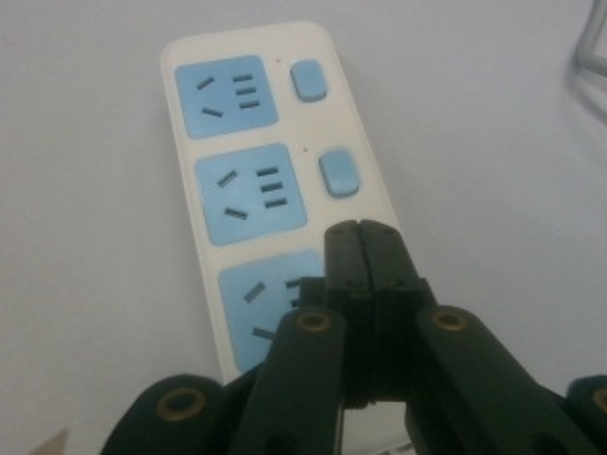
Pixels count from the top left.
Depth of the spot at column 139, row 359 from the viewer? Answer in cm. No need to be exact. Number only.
15
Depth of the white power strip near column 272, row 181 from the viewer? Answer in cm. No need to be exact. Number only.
15
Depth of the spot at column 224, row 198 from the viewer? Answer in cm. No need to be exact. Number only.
14
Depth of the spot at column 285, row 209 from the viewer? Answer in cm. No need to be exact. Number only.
14
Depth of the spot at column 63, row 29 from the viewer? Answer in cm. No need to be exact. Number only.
20
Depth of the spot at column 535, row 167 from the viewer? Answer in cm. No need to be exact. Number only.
19
